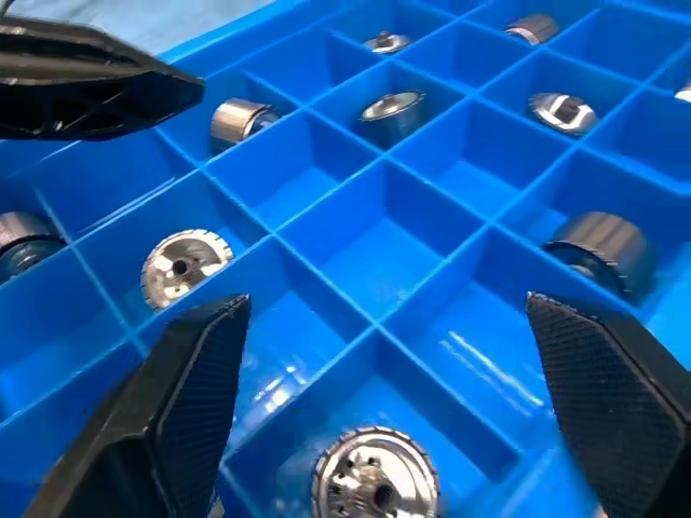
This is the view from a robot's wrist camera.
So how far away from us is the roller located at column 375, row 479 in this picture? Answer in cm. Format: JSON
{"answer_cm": 12}
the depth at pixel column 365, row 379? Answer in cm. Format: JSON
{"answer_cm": 15}
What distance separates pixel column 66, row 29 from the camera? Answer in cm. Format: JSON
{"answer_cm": 11}
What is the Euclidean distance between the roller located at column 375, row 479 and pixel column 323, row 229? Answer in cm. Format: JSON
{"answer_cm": 10}
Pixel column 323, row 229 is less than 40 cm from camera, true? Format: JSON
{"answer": true}
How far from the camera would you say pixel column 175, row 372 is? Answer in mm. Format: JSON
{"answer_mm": 67}
